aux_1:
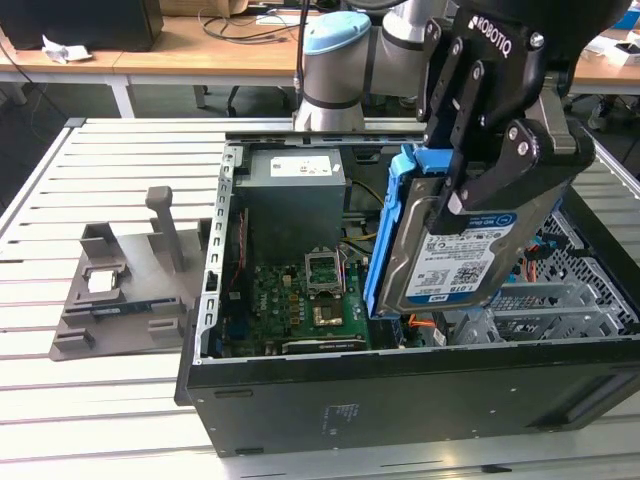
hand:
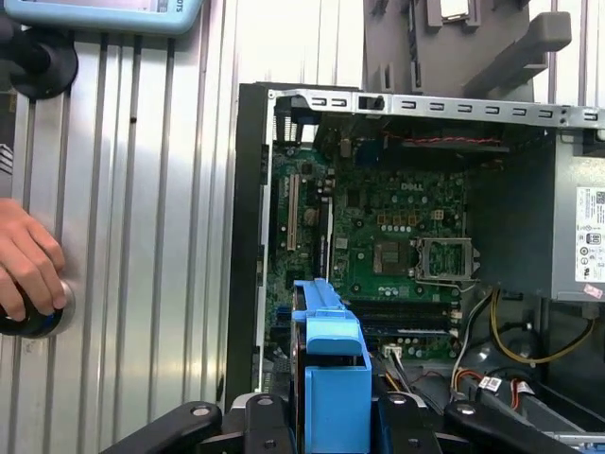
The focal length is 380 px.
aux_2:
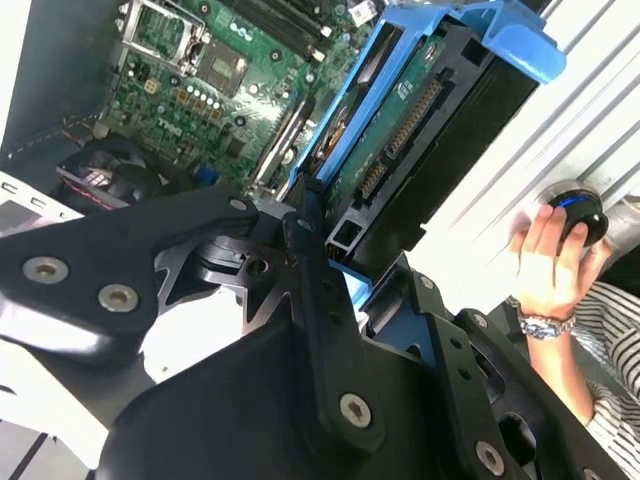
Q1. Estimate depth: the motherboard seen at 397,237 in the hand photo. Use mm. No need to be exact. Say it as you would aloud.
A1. four hundred thirty-nine millimetres

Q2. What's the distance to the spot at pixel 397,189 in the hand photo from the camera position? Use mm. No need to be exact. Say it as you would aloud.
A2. four hundred forty millimetres

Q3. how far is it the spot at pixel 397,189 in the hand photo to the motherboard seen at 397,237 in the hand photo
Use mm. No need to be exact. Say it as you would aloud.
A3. fifty-seven millimetres

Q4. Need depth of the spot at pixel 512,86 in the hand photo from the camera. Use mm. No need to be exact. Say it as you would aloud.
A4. four hundred fifty-six millimetres

